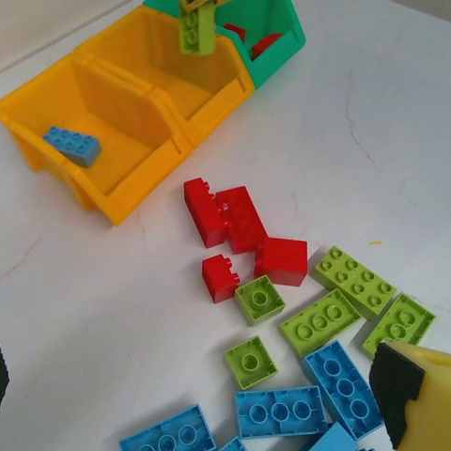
### Suppose the blue brick at pixel [350, 403] gets towed away from the blue lego at pixel [275, 412]. Which side of the blue brick at pixel [350, 403] is at the back, right or left?
left

### To bring the blue brick at pixel [350, 403] into the middle of the view after focusing on the blue lego at pixel [275, 412], should I tell the operator to pan right or left?
right

